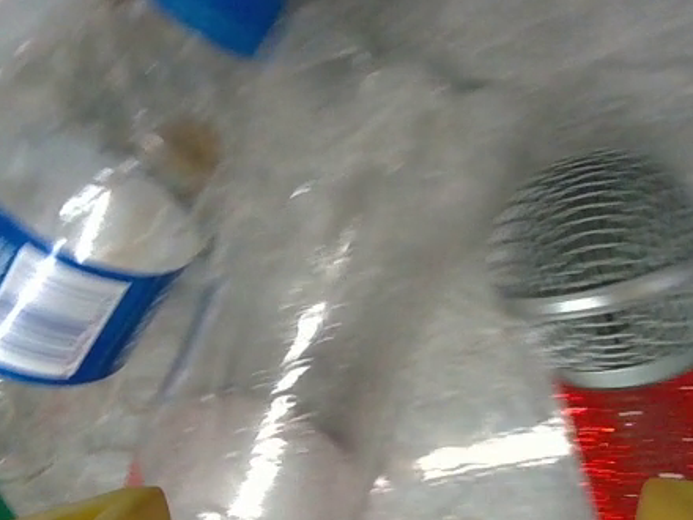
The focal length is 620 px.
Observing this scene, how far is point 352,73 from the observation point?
0.171 metres

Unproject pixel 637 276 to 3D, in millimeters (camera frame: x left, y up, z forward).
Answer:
(-55, -3, 112)

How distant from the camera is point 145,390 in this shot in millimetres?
216

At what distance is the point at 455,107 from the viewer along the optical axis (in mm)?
164

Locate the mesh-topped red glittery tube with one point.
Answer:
[626, 330]

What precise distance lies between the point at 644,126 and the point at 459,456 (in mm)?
107

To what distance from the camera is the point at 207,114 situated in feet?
0.615

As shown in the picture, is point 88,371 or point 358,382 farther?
point 358,382

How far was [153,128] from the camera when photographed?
6.85 inches

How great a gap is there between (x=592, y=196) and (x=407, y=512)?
0.123 meters

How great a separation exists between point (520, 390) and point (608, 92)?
3.32 inches

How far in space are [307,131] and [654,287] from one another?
0.105m

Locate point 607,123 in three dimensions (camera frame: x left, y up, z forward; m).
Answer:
(-0.066, 0.035, 0.152)

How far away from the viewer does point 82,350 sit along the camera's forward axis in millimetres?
159

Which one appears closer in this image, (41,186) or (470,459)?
(41,186)

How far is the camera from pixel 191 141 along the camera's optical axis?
18.6 cm

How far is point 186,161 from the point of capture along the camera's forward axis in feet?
0.592

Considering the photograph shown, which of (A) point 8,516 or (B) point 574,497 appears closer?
(B) point 574,497
